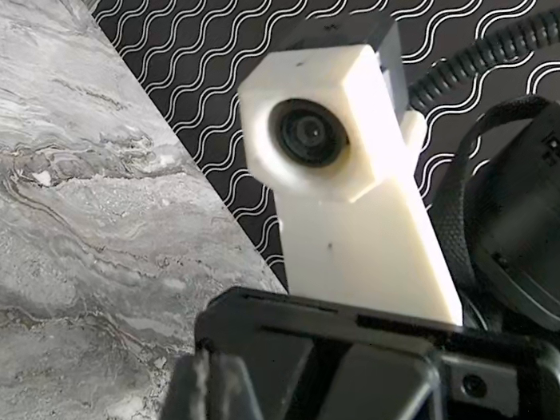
the surface at (524, 244) camera range - 20.7 cm.
the surface at (1, 49) distance from viewpoint - 59.2 cm.
camera range to the surface at (309, 218) - 15.9 cm.
camera-nearest of the surface at (368, 258) and the surface at (233, 277) - The surface at (368, 258).
direct distance the surface at (233, 277)–the surface at (232, 158) - 19.9 cm.
the surface at (40, 223) range from camera - 50.5 cm.
depth of the surface at (232, 158) - 83.5 cm.
